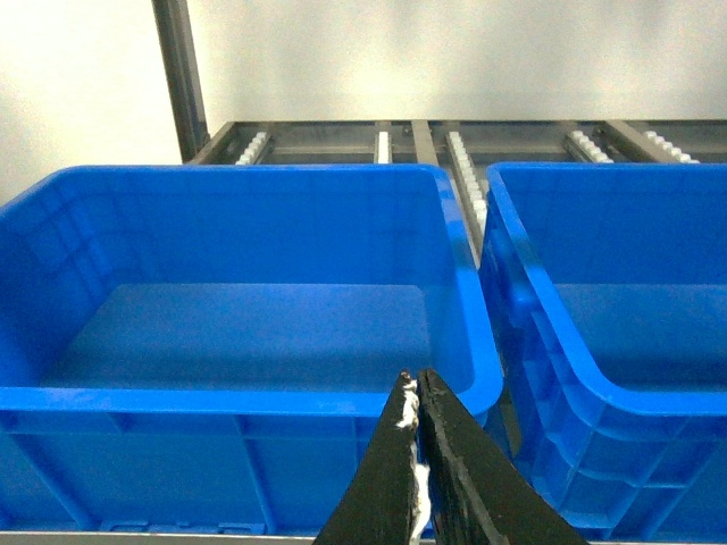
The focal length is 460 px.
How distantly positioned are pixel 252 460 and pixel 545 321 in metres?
0.20

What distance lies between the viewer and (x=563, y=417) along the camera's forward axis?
280 millimetres

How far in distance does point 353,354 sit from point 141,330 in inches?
9.54

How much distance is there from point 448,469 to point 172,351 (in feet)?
1.56

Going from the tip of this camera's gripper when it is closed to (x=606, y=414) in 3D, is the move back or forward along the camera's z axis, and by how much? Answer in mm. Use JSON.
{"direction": "forward", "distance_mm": 138}

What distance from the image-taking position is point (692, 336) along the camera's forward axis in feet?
1.65

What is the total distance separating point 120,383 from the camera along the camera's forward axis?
18.17 inches

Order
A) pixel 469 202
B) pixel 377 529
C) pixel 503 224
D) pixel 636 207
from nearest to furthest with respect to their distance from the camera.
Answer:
pixel 377 529
pixel 503 224
pixel 636 207
pixel 469 202

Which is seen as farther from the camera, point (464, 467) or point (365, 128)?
point (365, 128)

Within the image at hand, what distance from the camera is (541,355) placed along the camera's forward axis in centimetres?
31.7

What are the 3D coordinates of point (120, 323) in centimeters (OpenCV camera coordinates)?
(-28.5, 4.8, 52.5)

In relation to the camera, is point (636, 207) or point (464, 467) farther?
point (636, 207)

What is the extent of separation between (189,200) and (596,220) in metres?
0.46

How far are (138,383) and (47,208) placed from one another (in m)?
0.20

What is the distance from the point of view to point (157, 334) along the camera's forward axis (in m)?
0.51

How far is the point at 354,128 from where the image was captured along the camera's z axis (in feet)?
3.54

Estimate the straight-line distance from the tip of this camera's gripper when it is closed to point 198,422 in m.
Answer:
0.18

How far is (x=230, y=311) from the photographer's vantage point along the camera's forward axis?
0.54 meters

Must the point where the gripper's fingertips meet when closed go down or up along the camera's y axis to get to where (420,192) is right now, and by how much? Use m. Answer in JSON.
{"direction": "up", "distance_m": 0.118}

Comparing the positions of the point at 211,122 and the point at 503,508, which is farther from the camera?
the point at 211,122

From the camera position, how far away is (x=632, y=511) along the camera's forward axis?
29.7 centimetres

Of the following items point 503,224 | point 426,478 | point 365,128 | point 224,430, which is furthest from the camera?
point 365,128

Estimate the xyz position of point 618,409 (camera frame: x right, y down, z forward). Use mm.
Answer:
(125, 65, 230)

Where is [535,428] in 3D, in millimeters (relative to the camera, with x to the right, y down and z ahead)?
(119, 107, 329)

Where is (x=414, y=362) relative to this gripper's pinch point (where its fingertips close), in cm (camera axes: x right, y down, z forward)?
(3.6, 6.2, 37.6)

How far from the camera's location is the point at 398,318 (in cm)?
52.4

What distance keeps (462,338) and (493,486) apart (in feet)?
0.77
